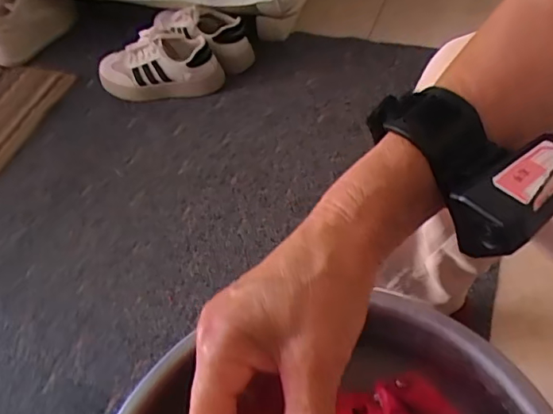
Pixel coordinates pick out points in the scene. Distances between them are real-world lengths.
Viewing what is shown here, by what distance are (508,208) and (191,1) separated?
101.2cm

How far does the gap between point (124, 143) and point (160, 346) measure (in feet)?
1.461

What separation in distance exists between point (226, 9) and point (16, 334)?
28.81 inches

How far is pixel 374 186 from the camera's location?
242 millimetres

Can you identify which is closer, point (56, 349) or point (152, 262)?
point (56, 349)

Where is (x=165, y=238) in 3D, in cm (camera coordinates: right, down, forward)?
(-18.7, 5.3, 89.3)

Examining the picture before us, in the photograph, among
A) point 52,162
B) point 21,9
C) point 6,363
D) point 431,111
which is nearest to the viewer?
point 431,111

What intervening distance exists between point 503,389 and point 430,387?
0.237 feet

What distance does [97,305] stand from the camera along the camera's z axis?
32.11 inches

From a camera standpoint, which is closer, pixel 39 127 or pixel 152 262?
pixel 152 262

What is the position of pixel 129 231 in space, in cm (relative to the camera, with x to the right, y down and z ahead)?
(-24.7, 4.1, 89.0)

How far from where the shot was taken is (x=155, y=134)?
3.420ft

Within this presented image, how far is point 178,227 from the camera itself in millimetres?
910

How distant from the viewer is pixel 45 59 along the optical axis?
4.492ft

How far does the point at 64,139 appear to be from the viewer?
1044 mm

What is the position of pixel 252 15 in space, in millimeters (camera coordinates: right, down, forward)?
(-52, -408, 1126)

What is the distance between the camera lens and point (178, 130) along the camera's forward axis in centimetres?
102.5

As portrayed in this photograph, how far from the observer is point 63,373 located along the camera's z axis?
75.2cm

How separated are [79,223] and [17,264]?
4.74 inches

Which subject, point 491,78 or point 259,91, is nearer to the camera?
point 491,78

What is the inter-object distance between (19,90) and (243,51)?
1.715 feet

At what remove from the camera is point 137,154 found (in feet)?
3.289

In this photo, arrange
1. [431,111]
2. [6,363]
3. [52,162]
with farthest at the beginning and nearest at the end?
[52,162]
[6,363]
[431,111]
